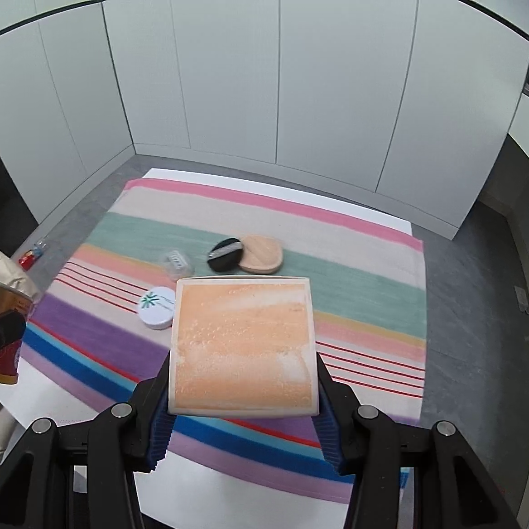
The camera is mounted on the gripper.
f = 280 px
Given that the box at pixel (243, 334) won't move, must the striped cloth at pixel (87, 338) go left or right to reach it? right
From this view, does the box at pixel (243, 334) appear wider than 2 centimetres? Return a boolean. true
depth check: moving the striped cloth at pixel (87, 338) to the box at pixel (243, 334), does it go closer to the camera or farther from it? closer
